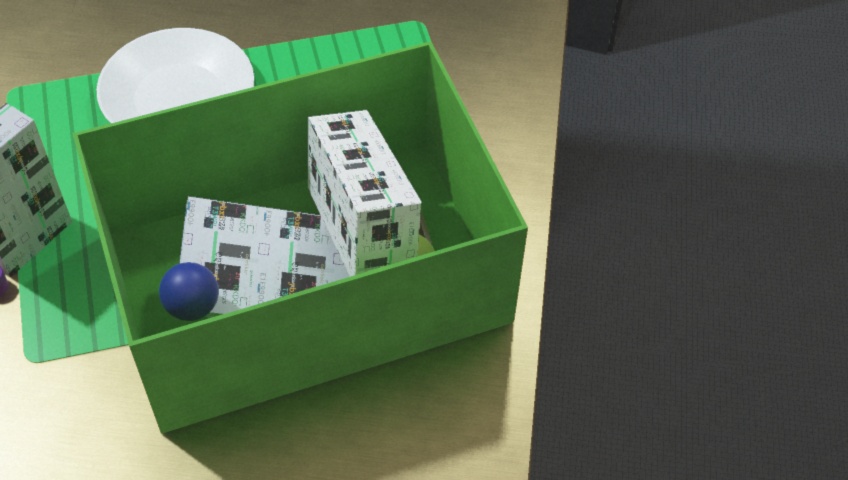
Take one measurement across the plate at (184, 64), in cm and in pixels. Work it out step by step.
Real size: about 17.6 cm
Opposite edges: (97, 86), (240, 50)
Size in pixels = sqrt((240 - 97)^2 + (86 - 50)^2) = 147 px
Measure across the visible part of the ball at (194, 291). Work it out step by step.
Real size: about 5.5 cm
Opposite edges: (159, 291), (218, 291)
Size in pixels = 218 - 159 = 59 px
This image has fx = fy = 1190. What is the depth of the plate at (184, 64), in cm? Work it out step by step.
Distance from the camera = focal length * real size / size in pixels = 1190 * 17.6 / 147 = 142.5 cm
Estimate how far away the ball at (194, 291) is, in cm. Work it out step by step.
Distance from the camera = focal length * real size / size in pixels = 1190 * 5.5 / 59 = 110.9 cm
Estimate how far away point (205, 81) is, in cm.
145.1
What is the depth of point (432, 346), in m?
1.24
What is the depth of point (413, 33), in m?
1.51
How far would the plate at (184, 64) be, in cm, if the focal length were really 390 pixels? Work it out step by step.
Distance from the camera = focal length * real size / size in pixels = 390 * 17.6 / 147 = 46.7 cm
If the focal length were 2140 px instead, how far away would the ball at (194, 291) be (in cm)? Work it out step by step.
Distance from the camera = focal length * real size / size in pixels = 2140 * 5.5 / 59 = 199.5 cm
